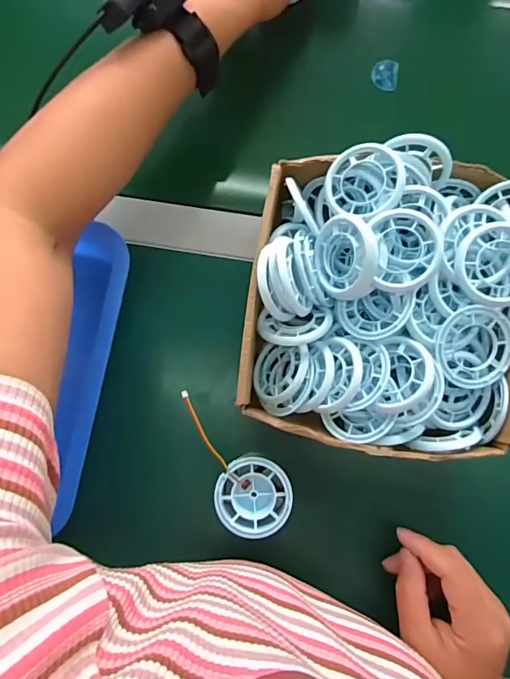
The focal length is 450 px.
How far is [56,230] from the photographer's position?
0.976ft

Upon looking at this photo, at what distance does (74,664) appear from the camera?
18.5 cm

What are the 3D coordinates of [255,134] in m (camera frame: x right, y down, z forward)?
(0.001, -0.223, 0.493)

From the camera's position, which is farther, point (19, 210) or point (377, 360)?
point (377, 360)

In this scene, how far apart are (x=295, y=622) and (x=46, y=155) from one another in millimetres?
323

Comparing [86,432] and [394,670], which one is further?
[86,432]

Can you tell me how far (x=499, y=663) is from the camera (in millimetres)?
300

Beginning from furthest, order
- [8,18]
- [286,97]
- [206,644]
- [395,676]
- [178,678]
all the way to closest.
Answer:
[8,18], [286,97], [395,676], [206,644], [178,678]

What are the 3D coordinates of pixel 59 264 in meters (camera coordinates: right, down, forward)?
(-0.130, -0.050, 0.303)

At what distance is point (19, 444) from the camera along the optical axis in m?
0.225

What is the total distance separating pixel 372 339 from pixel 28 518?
23.7 centimetres

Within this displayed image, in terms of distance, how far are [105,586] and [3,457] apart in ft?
0.258

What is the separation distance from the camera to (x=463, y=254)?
312 mm

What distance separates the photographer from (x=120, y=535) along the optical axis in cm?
40.5

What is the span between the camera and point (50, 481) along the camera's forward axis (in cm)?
25.5

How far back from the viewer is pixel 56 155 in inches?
11.09

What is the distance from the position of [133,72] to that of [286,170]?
0.123 meters

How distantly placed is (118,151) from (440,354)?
261mm

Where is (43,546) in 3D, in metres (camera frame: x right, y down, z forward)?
(-0.099, 0.098, 0.214)

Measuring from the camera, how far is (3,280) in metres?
0.265

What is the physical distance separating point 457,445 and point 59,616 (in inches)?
10.17

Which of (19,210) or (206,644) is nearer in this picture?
(206,644)

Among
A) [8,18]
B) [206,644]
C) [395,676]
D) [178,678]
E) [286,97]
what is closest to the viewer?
[178,678]
